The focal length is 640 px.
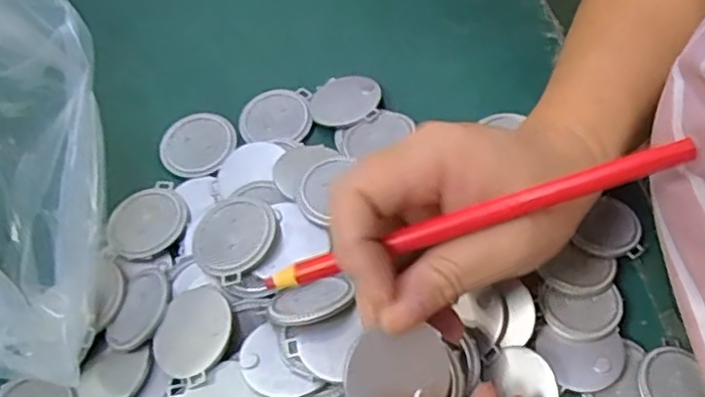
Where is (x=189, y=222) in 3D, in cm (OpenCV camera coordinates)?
(-8.1, 1.3, 35.7)

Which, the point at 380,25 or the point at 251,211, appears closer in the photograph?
the point at 251,211

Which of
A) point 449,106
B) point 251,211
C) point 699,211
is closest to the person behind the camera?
point 699,211

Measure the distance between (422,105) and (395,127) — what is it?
0.027 m

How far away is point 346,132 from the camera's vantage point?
0.359 meters

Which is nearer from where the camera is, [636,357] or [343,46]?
[636,357]

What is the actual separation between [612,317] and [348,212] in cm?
14.8

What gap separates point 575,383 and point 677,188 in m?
0.099

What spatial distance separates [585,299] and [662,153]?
106 millimetres

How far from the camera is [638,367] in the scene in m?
0.278

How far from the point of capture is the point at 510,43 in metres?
0.380

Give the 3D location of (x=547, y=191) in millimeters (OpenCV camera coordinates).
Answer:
(70, -3, 220)

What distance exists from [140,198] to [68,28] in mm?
93

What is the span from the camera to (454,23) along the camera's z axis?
0.394 metres

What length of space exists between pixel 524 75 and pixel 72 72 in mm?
229

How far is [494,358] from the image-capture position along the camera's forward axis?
27.9 centimetres

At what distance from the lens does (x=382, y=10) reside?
413mm

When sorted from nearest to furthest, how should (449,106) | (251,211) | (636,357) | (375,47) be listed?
1. (636,357)
2. (251,211)
3. (449,106)
4. (375,47)

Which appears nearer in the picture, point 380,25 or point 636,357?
point 636,357

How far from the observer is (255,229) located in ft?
1.033

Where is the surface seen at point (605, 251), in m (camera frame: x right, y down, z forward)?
(0.127, 0.027, 0.302)

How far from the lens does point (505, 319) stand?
0.923 feet

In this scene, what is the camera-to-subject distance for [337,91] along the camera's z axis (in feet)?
1.242
